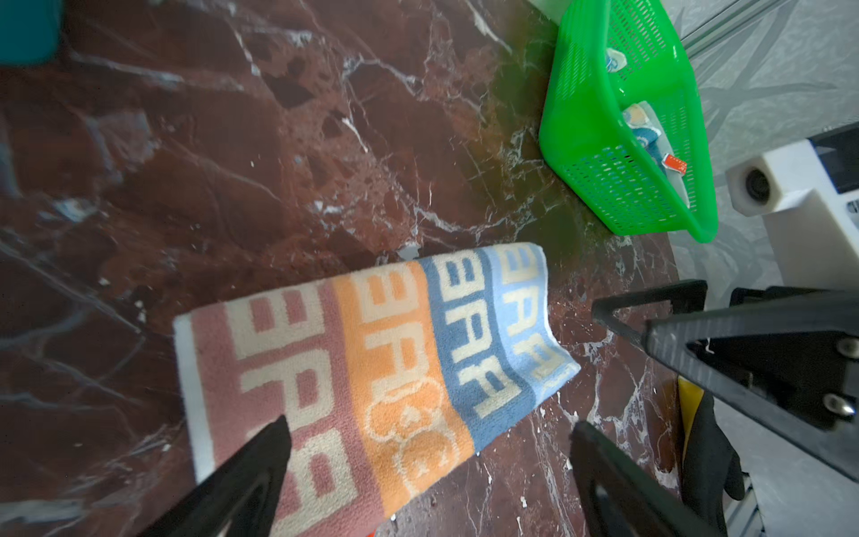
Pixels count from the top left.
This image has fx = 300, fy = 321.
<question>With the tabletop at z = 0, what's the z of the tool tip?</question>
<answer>10.3 cm</answer>
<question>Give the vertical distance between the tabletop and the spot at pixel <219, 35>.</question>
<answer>0.0 cm</answer>
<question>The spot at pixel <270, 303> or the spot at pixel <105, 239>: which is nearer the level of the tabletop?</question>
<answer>the spot at pixel <105, 239></answer>
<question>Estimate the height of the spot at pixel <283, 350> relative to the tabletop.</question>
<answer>2.2 cm</answer>
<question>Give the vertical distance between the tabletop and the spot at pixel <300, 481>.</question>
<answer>1.7 cm</answer>
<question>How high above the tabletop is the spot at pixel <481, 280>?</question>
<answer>2.3 cm</answer>
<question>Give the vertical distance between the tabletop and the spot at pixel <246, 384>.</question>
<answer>2.0 cm</answer>
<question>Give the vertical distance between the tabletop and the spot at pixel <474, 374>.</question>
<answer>1.5 cm</answer>
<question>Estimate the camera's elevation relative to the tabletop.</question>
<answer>19.0 cm</answer>
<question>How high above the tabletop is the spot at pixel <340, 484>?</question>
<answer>2.3 cm</answer>
